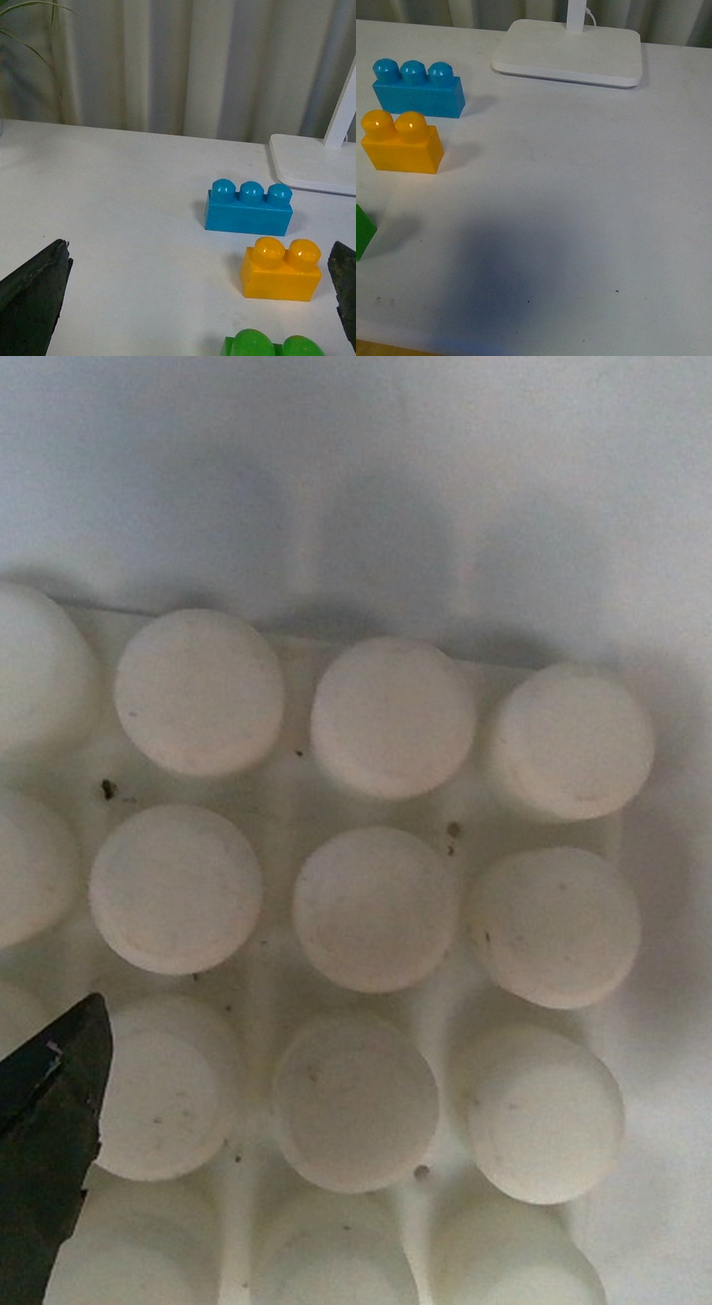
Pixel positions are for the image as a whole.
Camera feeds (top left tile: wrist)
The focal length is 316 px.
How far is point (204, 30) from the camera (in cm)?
56.5
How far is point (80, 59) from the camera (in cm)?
60.9
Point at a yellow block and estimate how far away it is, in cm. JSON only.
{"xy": [282, 271], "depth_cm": 28.5}
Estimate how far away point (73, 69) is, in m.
0.613
